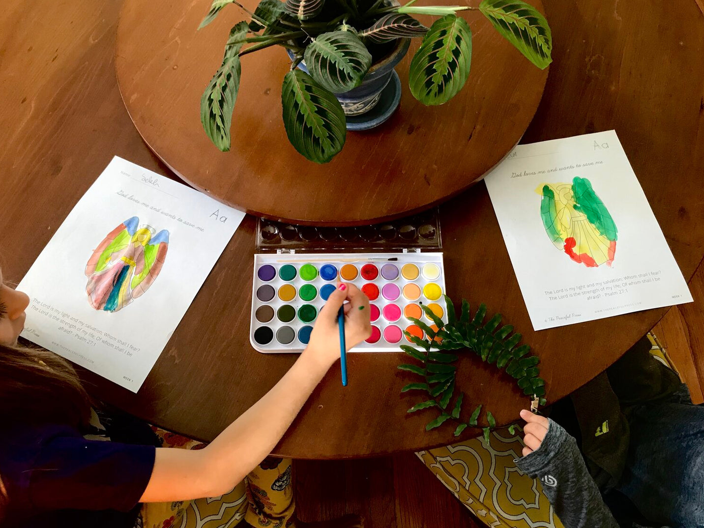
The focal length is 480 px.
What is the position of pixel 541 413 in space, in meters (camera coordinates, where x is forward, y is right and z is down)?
(0.84, 0.34, 0.27)

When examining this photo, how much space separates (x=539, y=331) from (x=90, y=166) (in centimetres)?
83

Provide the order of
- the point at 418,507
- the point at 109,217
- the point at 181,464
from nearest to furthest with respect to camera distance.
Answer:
the point at 181,464, the point at 109,217, the point at 418,507

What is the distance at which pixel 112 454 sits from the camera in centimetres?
66

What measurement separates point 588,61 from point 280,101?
605 millimetres

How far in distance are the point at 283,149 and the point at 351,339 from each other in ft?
1.14

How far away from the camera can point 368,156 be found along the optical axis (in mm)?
815

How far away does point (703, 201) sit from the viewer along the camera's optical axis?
822 mm

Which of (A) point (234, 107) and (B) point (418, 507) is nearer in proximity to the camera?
(A) point (234, 107)

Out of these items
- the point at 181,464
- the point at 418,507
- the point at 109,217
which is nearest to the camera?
the point at 181,464

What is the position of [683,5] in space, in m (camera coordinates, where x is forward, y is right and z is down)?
(0.97, 0.68, -0.53)

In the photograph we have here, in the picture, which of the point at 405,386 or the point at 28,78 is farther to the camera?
the point at 28,78

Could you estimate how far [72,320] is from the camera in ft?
2.53

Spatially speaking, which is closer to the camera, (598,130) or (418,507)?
(598,130)

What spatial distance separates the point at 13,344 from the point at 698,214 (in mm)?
1109

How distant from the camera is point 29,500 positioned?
2.04ft

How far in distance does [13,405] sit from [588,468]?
0.95m

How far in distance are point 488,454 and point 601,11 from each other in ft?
3.02

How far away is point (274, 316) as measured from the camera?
30.5 inches

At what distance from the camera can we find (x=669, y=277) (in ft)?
2.55

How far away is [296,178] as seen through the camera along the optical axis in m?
0.80

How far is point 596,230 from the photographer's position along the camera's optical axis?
807 millimetres

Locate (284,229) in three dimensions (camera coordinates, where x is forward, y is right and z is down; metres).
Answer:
(0.83, -0.12, -0.06)
